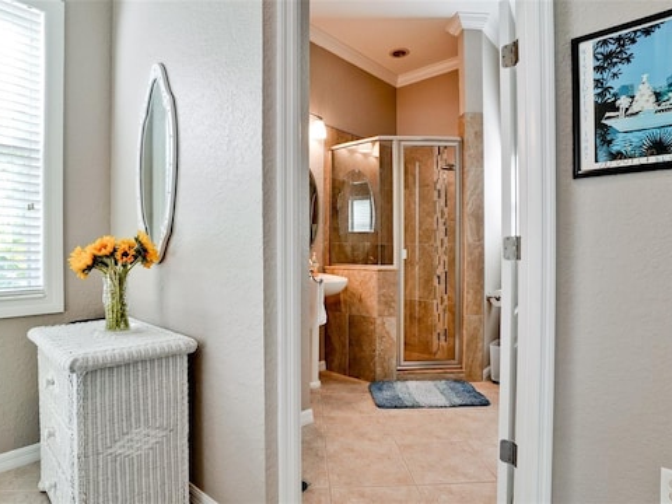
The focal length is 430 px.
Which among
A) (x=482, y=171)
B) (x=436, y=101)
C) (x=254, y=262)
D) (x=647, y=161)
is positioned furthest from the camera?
(x=436, y=101)

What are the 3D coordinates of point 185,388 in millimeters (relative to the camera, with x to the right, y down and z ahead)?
(-619, 561, 1767)

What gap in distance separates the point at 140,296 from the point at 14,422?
3.09ft

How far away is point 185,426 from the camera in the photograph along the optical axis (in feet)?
5.80

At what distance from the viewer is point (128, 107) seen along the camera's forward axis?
2.44 metres

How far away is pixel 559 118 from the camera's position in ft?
4.11

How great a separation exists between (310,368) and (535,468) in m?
1.95

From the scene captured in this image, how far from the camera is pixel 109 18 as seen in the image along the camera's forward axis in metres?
2.60

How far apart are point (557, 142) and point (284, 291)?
1.01m

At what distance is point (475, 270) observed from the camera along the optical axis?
11.6ft

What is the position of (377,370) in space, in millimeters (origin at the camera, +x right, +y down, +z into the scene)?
(341, 977, 3537)

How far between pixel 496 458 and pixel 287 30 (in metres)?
2.25

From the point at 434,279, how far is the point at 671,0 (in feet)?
9.04

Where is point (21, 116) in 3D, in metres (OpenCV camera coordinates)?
(-1.68, -0.72, 2.30)

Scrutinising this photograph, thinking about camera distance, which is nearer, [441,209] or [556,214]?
[556,214]

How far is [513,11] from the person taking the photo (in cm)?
150

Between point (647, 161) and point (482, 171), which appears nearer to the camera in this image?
point (647, 161)

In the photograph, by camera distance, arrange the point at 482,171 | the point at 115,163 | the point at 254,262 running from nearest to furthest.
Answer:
the point at 254,262
the point at 115,163
the point at 482,171

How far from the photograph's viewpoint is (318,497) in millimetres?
1903

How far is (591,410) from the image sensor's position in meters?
1.22

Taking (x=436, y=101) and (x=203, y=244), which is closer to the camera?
(x=203, y=244)

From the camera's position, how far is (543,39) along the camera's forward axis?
1.25 metres

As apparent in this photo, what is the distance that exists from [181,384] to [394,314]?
214 cm
